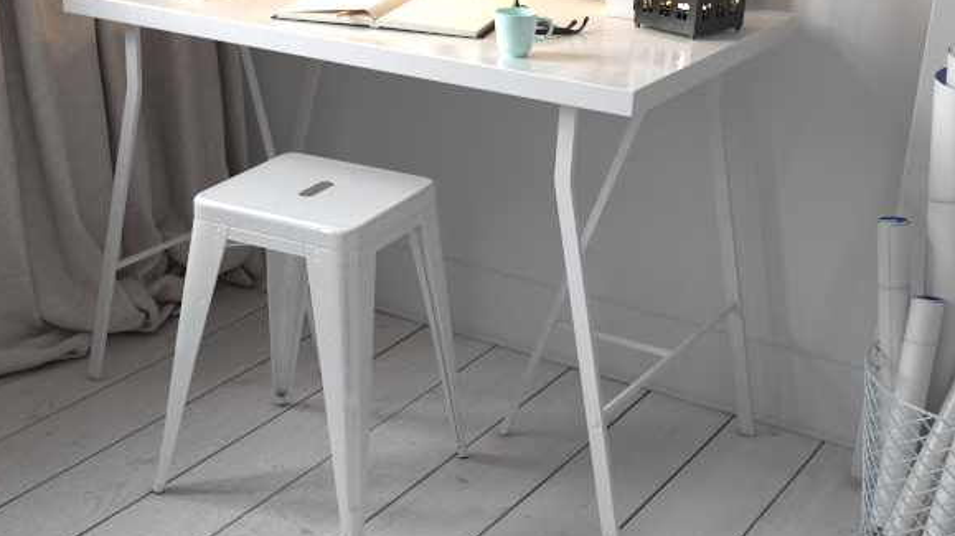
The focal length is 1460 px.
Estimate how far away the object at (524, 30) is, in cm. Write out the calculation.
Opposite edges: (495, 29), (554, 29)
Actual size ~ 8.7 cm
Size in the image = 554 - 495 = 59 px
Distance = focal length * actual size / size in the image = 1460 * 8.7 / 59 = 215.3 cm
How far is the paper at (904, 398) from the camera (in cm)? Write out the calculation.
Opposite edges: (929, 296), (884, 527)
Actual size ~ 36.0 cm
Size in the image = sqrt((929 - 884)**2 + (527 - 296)**2) = 235 px
Distance = focal length * actual size / size in the image = 1460 * 36.0 / 235 = 223.7 cm
